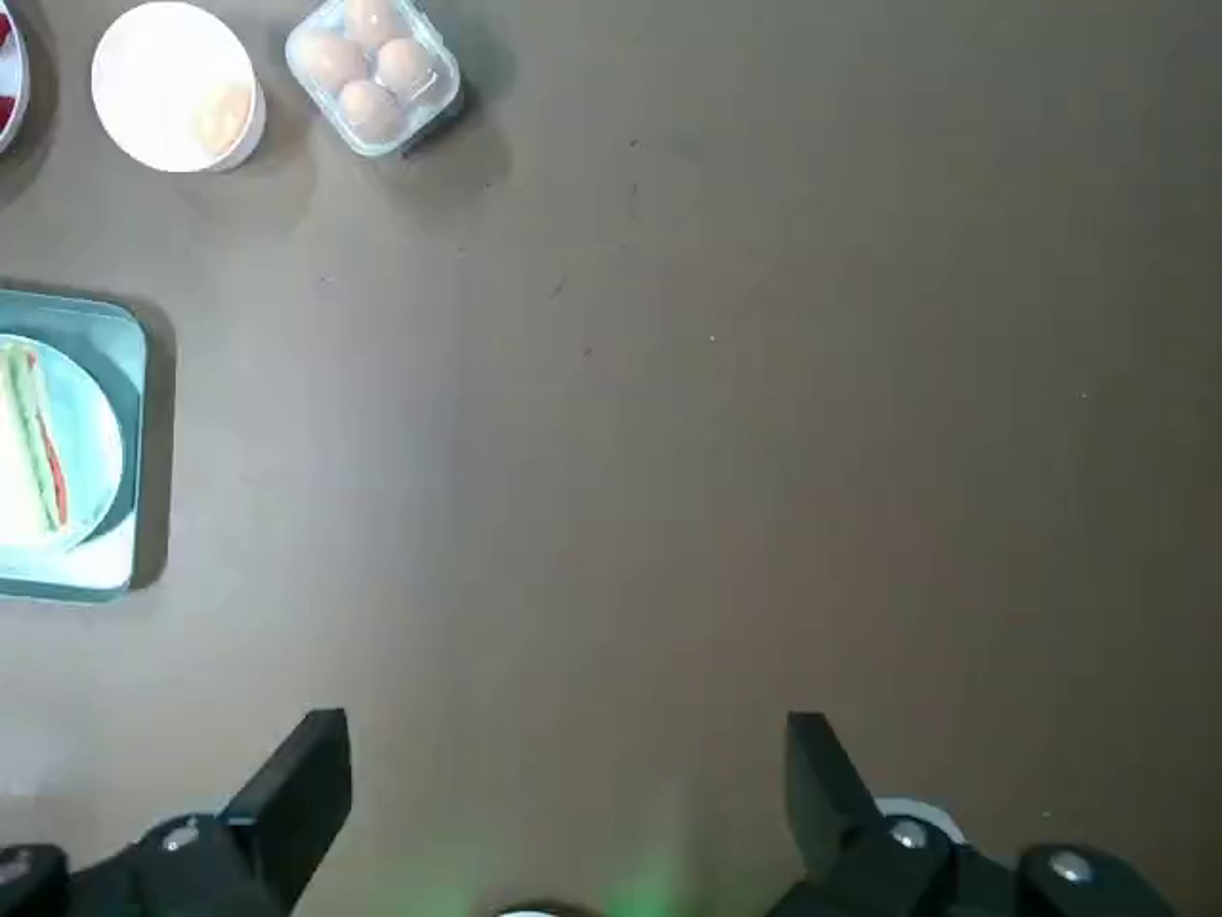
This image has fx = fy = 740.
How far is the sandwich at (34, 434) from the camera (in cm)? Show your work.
True size: about 15.3 cm
Edges: (34, 352), (34, 545)
Size in pixels = 545 - 352 = 193 px
Depth = focal length * true size / size in pixels = 740 * 15.3 / 193 = 58.7 cm
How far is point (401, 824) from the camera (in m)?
0.658
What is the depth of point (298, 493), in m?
0.620
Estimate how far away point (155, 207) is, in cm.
59.0
